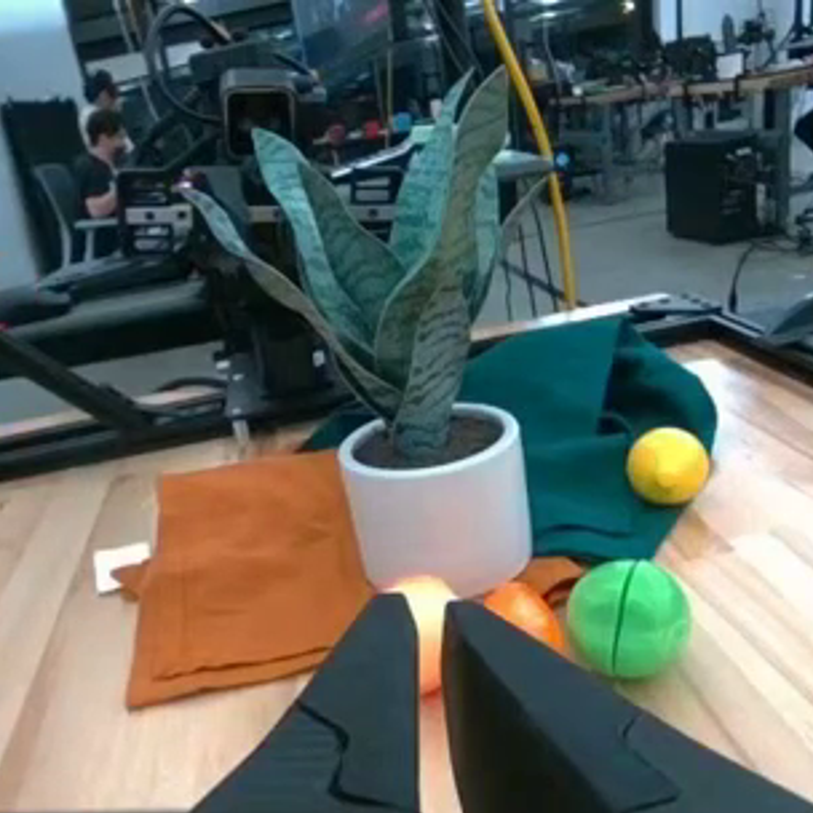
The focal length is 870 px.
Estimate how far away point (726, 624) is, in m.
0.39
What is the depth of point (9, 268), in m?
5.30
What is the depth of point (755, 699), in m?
0.34
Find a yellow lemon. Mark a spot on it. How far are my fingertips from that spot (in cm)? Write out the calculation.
Where the fingertips would meet: at (410, 635), depth ≈ 10.9 cm
Yellow lemon: at (669, 455), depth ≈ 48.5 cm
Forward = object depth − fingertip depth = 48.5 − 10.9 = 37.6 cm
Right of the fingertips ≈ 18.2 cm
Down from the fingertips ≈ -3.7 cm
Distance = √(forward² + right² + down²) = √(37.6² + 18.2² + (-3.7)²) = 41.9 cm
